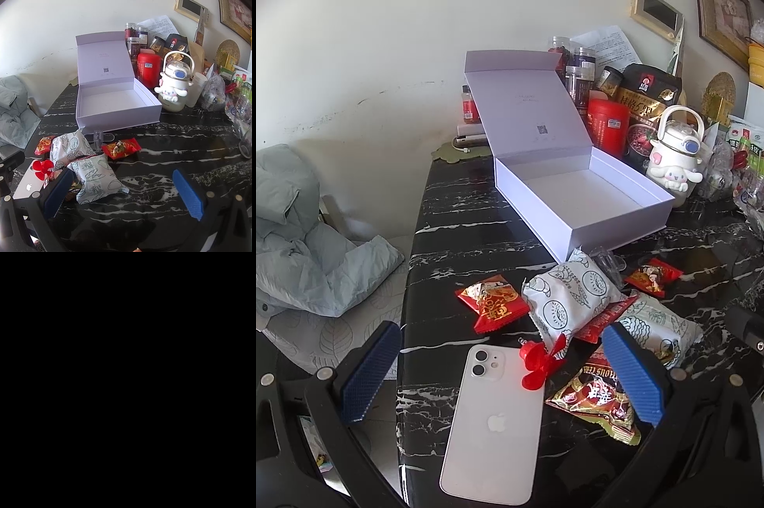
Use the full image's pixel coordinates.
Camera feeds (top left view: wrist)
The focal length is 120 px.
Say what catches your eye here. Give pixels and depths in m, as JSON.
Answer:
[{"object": "white phone", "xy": [27, 188], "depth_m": 0.166}, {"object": "open white box", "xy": [116, 103], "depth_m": 0.409}, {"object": "black marble table", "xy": [172, 139], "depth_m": 0.292}, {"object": "white cartoon bottle", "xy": [176, 85], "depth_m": 0.307}, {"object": "small red fan", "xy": [43, 169], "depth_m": 0.186}, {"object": "red tin", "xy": [149, 68], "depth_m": 0.445}]

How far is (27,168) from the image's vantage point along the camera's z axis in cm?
20.9

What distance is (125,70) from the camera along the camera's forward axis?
1.488 feet

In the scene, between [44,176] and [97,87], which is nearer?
[44,176]

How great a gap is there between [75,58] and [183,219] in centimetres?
83.5

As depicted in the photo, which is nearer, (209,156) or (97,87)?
(209,156)

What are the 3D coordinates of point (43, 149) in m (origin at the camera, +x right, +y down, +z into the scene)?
(-0.192, 0.052, 0.225)

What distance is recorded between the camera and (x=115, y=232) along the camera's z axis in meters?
0.14

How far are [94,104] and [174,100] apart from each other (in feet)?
0.87

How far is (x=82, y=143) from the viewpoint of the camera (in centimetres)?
22.9

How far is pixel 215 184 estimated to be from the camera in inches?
7.47

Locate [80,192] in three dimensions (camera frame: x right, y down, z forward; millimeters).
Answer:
(-67, 97, 147)

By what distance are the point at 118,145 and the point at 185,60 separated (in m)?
0.43

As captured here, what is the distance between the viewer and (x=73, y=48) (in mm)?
548

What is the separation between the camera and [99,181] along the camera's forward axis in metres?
0.16

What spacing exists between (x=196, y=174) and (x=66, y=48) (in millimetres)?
837

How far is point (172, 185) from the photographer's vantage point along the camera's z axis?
201 millimetres

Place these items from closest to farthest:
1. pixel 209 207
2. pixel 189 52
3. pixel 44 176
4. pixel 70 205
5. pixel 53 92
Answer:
1. pixel 209 207
2. pixel 70 205
3. pixel 44 176
4. pixel 189 52
5. pixel 53 92
